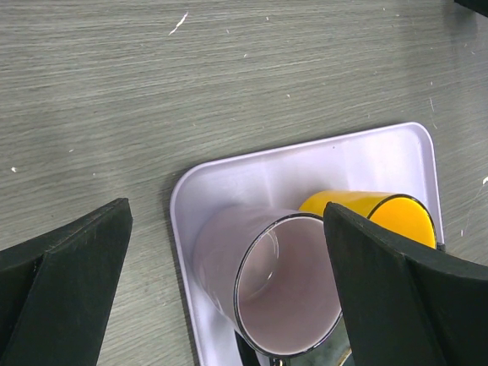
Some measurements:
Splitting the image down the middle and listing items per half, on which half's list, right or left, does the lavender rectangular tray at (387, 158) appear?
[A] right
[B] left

A

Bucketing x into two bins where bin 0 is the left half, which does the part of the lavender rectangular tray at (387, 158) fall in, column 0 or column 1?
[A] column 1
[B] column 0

A

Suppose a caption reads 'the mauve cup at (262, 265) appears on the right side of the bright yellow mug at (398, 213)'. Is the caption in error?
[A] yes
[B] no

A

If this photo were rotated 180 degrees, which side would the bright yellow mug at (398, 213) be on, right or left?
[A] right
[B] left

B

